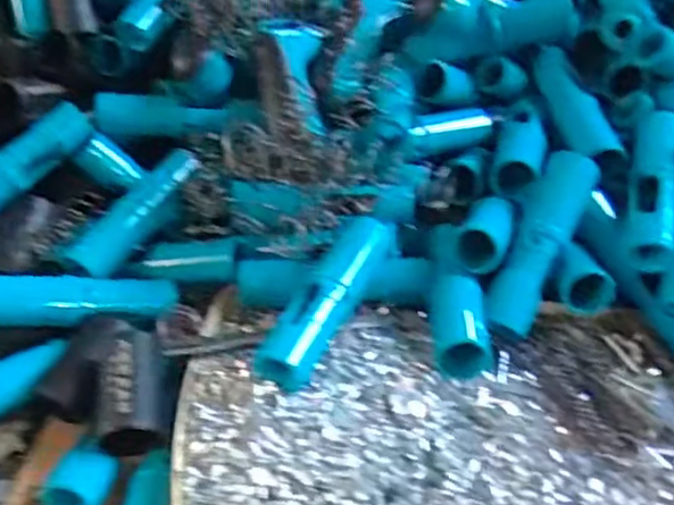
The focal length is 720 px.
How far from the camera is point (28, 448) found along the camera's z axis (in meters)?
0.409

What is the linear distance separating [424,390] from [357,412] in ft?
0.158

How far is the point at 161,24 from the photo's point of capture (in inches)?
21.51

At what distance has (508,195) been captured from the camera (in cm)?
47.9

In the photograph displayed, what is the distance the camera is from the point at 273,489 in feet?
1.075

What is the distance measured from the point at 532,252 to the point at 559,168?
2.61 inches

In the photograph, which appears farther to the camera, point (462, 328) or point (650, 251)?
point (650, 251)

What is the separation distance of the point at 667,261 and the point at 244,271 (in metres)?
0.253

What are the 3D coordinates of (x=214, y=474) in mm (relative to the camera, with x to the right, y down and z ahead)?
(-58, 105, 339)

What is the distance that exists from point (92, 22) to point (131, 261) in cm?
21.2

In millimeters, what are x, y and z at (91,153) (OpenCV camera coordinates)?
(-178, -72, 514)

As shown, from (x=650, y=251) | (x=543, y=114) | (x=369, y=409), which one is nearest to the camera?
(x=369, y=409)

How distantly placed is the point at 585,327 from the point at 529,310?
6.5 centimetres

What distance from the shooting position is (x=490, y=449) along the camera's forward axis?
1.223 feet

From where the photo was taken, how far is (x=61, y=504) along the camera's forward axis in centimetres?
35.9

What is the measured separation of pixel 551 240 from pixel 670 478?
0.146 metres

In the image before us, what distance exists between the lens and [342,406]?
0.370 metres

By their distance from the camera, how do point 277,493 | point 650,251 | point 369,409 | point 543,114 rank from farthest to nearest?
1. point 543,114
2. point 650,251
3. point 369,409
4. point 277,493

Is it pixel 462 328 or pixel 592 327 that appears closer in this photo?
pixel 462 328

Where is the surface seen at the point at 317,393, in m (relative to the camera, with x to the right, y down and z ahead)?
(-0.010, 0.074, 0.378)

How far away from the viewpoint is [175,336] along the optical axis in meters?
0.422

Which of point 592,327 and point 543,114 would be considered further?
point 543,114

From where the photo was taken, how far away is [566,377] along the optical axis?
16.96 inches
